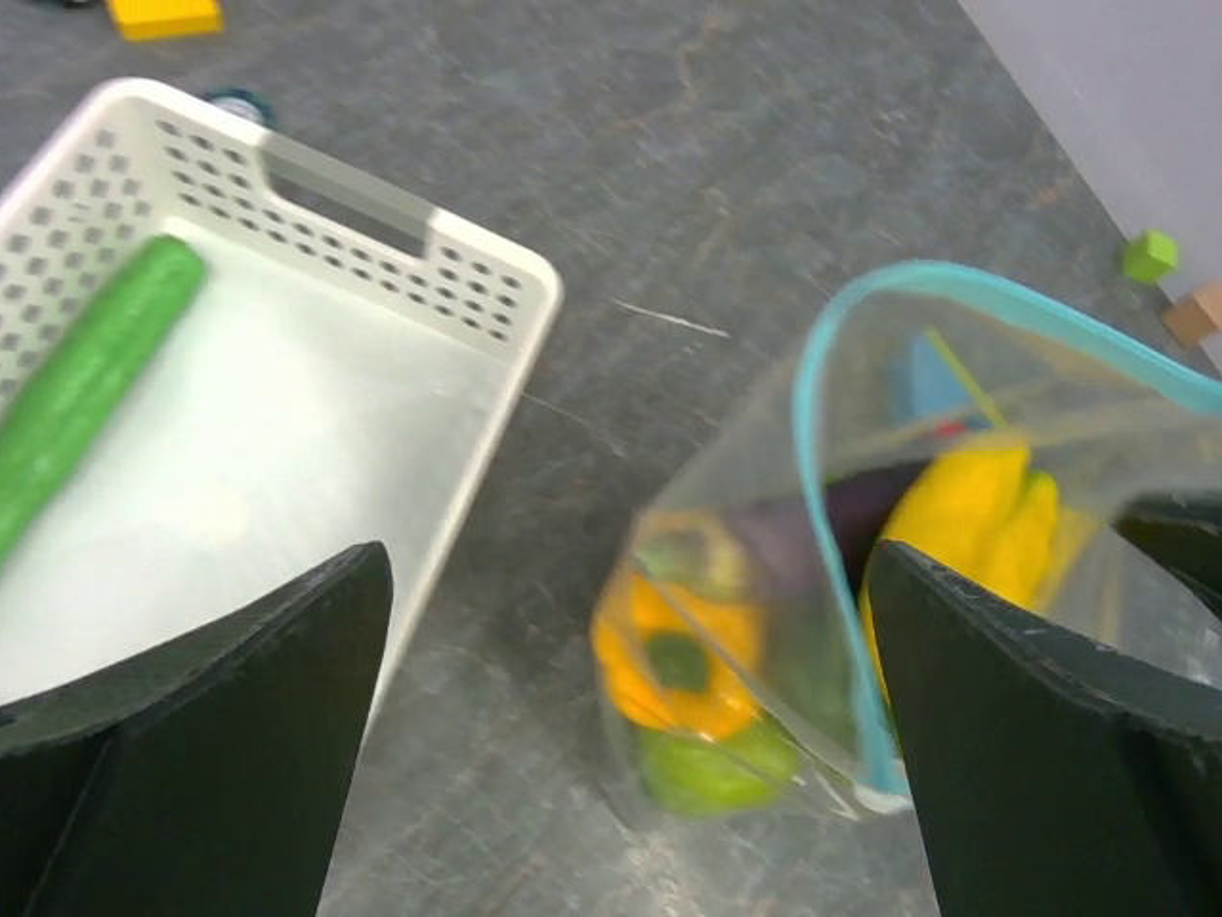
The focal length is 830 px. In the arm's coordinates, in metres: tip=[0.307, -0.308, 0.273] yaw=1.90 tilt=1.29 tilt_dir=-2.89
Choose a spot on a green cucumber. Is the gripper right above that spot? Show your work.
Green cucumber: pixel (23, 467)
Where the gripper would land: (491, 714)
Gap right in the image ≈ -0.201 m
Gap up in the image ≈ 0.090 m
Image right, in the arm's axes = (cos(yaw), sin(yaw)) = (cos(1.90), sin(1.90)) = (-0.323, 0.946)
Image up, in the arm's axes = (-sin(yaw), cos(yaw)) = (-0.946, -0.323)
Move = gap right × image right + gap up × image up = -0.201 × (-0.323, 0.946) + 0.090 × (-0.946, -0.323) = (-0.020, -0.219) m
New position = tip + move = (0.307, -0.308) + (-0.020, -0.219) = (0.287, -0.527) m
Length of the move = √((-0.020)² + (-0.219)²) = 0.220 m
Lined up (within 0.02 m)? 0.220 ≥ 0.02, so no
